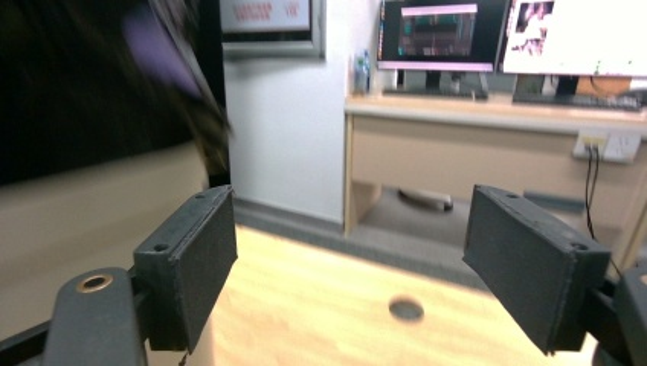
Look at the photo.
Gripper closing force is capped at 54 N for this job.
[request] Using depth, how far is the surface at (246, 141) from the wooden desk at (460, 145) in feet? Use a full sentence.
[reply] Going straight from the surface at (246, 141) to the wooden desk at (460, 145) covers 3.7 feet.
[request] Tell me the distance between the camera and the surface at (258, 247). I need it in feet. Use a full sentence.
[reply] Seen from the camera, the surface at (258, 247) lies at a depth of 2.0 feet.
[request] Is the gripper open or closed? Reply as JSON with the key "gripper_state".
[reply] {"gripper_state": "open"}
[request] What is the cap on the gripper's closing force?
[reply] The closing force is capped at 54 N.
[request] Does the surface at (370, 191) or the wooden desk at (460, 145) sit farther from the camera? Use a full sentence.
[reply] Of the two, the surface at (370, 191) and the wooden desk at (460, 145), the farther is the surface at (370, 191).
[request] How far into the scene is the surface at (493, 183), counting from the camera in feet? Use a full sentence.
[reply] The distance between the lens and the surface at (493, 183) is 4.5 feet.
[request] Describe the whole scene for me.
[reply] The view looks across a light wood surface with a round dark spot on it, in what looks like an office. In the background, two monitors stand on a desk against a pale wall, with a framed sign to their left and power sockets with cables on the right. A large dark blurry shape fills the upper left.
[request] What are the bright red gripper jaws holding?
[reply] Nothing; the jaws are black, not red.
